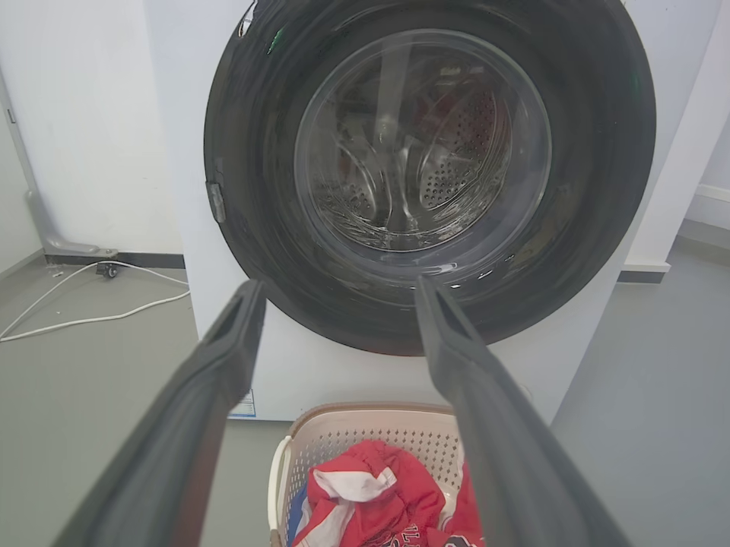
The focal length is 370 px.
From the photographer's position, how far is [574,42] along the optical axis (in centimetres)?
35.1

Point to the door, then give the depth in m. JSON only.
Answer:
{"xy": [239, 152], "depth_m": 0.405}

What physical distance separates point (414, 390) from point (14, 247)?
3.803ft

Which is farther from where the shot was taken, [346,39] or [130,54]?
[130,54]

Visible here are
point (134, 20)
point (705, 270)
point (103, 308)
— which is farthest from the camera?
point (705, 270)

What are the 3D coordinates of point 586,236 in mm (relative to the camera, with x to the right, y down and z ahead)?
(261, -44, 440)

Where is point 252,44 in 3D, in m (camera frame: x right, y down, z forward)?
(-0.111, -0.224, 0.351)

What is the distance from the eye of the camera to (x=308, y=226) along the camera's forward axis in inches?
19.15

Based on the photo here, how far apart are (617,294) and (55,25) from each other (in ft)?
5.642

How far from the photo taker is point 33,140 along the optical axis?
0.976 m

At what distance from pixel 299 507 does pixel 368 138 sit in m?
0.485

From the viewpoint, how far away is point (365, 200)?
1.695 ft

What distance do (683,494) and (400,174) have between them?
71.3 cm

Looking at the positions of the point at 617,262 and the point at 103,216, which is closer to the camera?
the point at 617,262

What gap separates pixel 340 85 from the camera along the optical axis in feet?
1.368

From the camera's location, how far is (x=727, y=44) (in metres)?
0.893

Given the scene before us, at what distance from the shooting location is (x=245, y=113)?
38.6 centimetres

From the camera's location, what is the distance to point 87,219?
1.098 m
